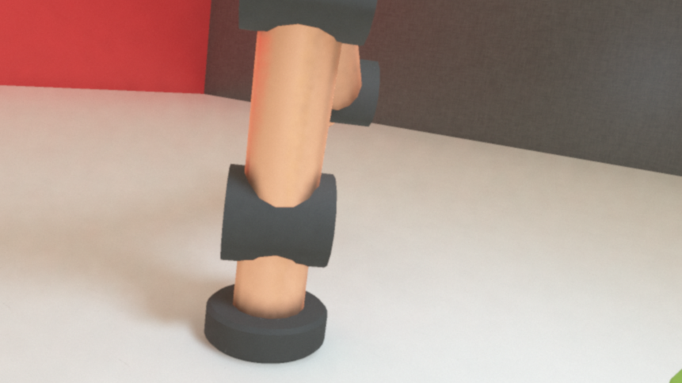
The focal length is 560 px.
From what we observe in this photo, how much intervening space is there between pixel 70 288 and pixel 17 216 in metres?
0.29

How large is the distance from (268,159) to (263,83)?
6.6 centimetres

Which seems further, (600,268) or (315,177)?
(600,268)

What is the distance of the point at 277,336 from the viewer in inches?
20.16

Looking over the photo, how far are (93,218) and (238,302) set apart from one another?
44.9cm

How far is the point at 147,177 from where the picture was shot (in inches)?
47.26

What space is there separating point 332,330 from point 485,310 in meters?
0.22

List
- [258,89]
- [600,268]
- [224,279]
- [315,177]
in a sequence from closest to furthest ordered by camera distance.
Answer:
[258,89]
[315,177]
[224,279]
[600,268]

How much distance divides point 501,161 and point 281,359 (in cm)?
195.3

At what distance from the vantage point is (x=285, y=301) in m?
0.54

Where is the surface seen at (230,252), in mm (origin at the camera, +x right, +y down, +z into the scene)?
(-102, 56, 513)

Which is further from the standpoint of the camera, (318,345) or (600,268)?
(600,268)

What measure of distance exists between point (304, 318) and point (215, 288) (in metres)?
0.17

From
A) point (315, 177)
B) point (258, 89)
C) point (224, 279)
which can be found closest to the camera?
point (258, 89)

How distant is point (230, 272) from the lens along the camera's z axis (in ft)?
2.40

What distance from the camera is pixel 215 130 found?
2121 mm

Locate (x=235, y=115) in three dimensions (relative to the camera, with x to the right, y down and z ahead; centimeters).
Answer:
(-51.9, -37.3, 275.1)

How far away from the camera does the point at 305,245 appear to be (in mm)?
514

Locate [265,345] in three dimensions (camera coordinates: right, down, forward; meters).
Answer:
(-0.069, 0.141, 0.512)

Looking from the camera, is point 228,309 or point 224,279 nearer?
point 228,309

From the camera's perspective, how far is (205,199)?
1.08 metres

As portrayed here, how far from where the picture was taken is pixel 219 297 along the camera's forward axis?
0.56m

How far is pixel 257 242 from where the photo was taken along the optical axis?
50.7cm
